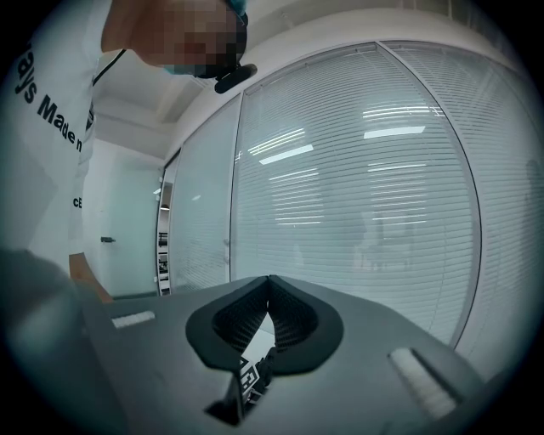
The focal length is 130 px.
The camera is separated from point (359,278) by 47.7 centimeters.
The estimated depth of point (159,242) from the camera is 215.9 centimeters.
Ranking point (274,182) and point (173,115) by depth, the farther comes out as point (173,115).
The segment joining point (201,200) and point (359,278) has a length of 134.4 centimeters.
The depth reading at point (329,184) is 59.4 centimeters.
